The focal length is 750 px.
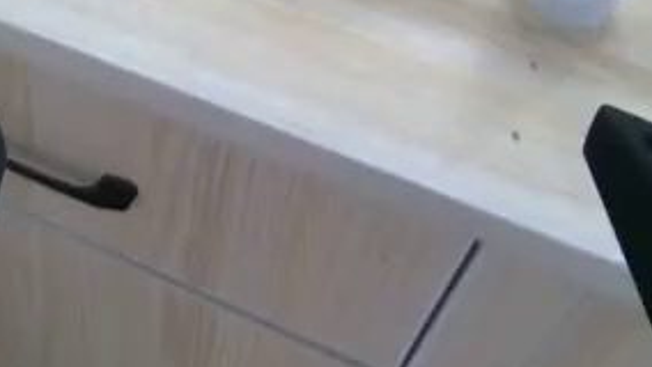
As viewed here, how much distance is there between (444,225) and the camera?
33.4 cm

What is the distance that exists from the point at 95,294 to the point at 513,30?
0.305 m

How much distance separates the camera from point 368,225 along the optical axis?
0.341 meters

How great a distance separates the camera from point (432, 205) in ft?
1.095

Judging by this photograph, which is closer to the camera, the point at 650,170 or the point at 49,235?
the point at 650,170

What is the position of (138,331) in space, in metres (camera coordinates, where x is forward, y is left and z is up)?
(0.503, 0.128, -0.101)

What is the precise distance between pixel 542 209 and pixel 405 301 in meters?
0.079

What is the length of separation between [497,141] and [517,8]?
0.349ft

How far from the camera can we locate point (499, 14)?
422 mm

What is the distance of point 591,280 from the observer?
1.070 feet

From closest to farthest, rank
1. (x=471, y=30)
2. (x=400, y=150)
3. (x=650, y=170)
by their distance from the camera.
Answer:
(x=650, y=170)
(x=400, y=150)
(x=471, y=30)

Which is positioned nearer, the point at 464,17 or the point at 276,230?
the point at 276,230

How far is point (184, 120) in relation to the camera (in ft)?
1.105

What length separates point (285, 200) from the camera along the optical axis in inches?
13.51

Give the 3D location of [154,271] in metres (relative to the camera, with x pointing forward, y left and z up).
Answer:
(0.430, 0.100, -0.051)

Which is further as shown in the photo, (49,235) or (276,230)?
(49,235)

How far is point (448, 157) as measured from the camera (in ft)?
1.146

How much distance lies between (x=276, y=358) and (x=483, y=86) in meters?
0.201

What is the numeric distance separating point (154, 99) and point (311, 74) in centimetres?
7.8

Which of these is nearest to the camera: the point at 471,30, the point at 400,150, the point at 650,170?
the point at 650,170

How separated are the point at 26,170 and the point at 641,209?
1.115ft

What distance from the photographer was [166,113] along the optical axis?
1.106 ft

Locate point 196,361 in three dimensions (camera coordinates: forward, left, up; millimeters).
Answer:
(503, 88, -120)
